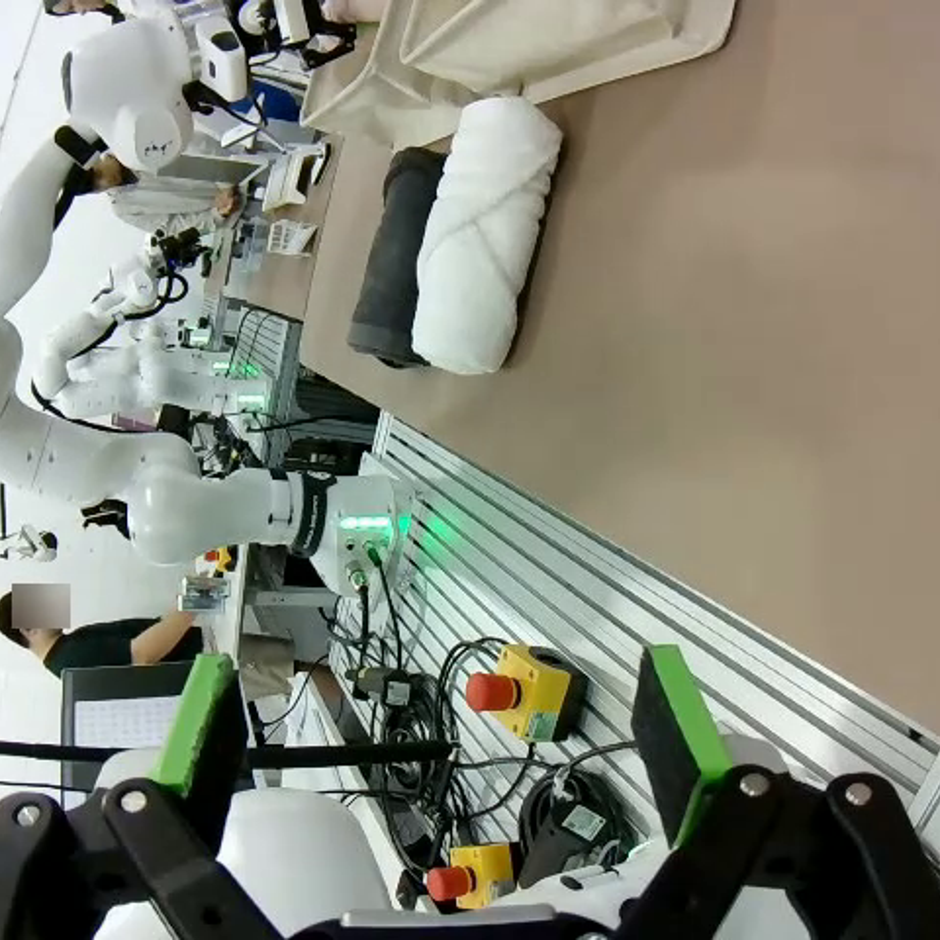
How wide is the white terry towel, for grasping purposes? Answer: 8.5 cm
